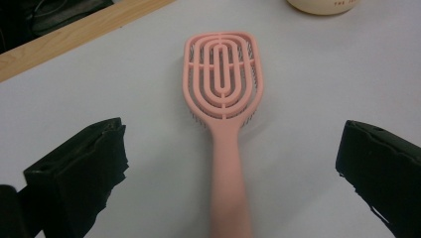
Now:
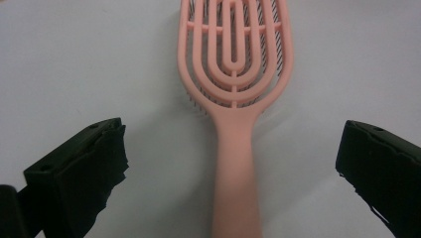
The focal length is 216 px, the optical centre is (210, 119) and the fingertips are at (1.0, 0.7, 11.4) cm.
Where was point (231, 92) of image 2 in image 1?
[221, 108]
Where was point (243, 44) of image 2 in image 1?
[228, 75]
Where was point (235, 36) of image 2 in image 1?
[223, 71]
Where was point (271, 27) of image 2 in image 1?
[247, 62]
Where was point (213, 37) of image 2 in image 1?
[207, 72]
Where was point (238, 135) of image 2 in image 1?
[227, 138]
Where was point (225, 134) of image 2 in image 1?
[218, 137]
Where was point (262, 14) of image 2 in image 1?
[241, 54]
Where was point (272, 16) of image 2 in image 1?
[248, 55]
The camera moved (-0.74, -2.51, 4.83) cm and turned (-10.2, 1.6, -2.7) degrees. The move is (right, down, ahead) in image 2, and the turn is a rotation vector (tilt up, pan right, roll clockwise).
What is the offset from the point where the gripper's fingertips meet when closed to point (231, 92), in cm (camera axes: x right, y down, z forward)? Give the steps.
Same point in image 1: (221, 108)
Lens distortion: small
Corrected for the turn = (221, 108) rotated by (10.2, -1.6, 2.7) degrees = (217, 69)
Shift in y = 69 - 92 = -23 px
Pixels from centre = 69 - 119 = -50 px
Depth = (focal length · move down - pixels from centre · move ahead) / shift = (216 · (-2.51) - (-50) · 4.83) / (-23) = (-542.16 - (-241.5)) / (-23) = -300.66 / (-23) = 13.1 cm
Right of the camera = (x - centre x) · depth / focal length = (231 - 210) · 13.1 / 216 = 1.3 cm
Down from the camera = (y - centre y) · depth / focal length = (92 - 119) · 13.1 / 216 = -1.6 cm
From the fingertips = (right, down, depth) - fingertips = (1.3, -1.6, 13.1) - (1.0, 0.7, 11.4) = (0.3, -2.3, 1.7) cm
Would the fingertips close on that exact spot? no
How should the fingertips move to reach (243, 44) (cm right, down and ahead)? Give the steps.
Same point in image 1: (228, 75)
Lens distortion: small
Corrected for the turn = (228, 75) rotated by (10.2, -1.6, 2.7) degrees = (226, 34)
Shift in x = 226 - 243 = -17 px
Pixels from centre = 226 - 210 = 16 px
Depth = (focal length · move right - pixels from centre · move ahead) / shift = (216 · (-0.74) - 16 · 4.83) / (-17) = (-159.84 - 77.28) / (-17) = -237.12 / (-17) = 13.9 cm
Right of the camera = (x - centre x) · depth / focal length = (243 - 210) · 13.9 / 216 = 2.1 cm
Down from the camera = (y - centre y) · depth / focal length = (44 - 119) · 13.9 / 216 = -4.8 cm
From the fingertips = (right, down, depth) - fingertips = (2.1, -4.8, 13.9) - (1.0, 0.7, 11.4) = (1.1, -5.5, 2.5) cm
Would the fingertips close on that exact spot? no
